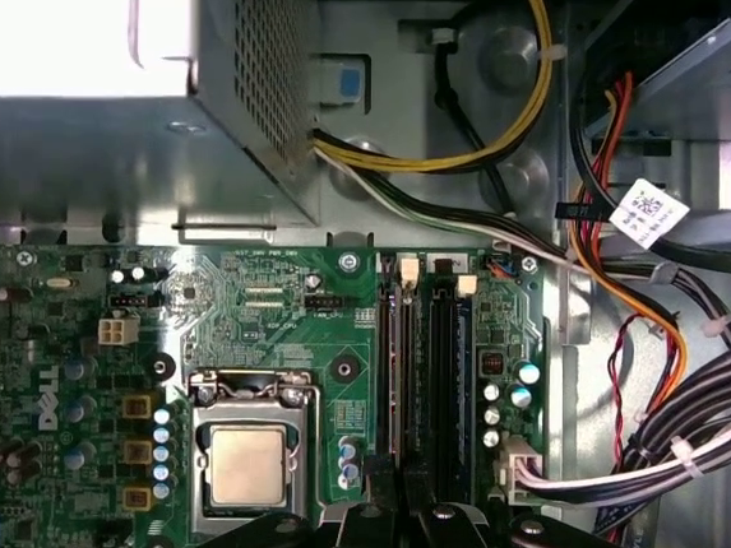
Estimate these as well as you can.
**Give the 3D distance separating the spot at pixel [209, 264] and the socket at [248, 465]. Roughly is fine. Answer in a sentence.**
The segment joining the spot at pixel [209, 264] and the socket at [248, 465] has a length of 8 cm.

**Figure out whether the spot at pixel [516, 173] or the spot at pixel [374, 528] is nearer the camera. Answer in a sentence.**
Comparing the spot at pixel [374, 528] with the spot at pixel [516, 173], the nearer to the camera is the spot at pixel [374, 528].

**From where this photo was taken, how far away is the socket at [248, 465]? Roughly is fine. Answer in a sentence.**
In camera coordinates, the socket at [248, 465] has a depth of 20 cm.

**What is the distance between the camera and the spot at pixel [169, 120]? Roughly is fine. Answer in a sentence.**
The camera is separated from the spot at pixel [169, 120] by 7 cm.

**is the camera less than 3 cm away from the spot at pixel [139, 51]**
No

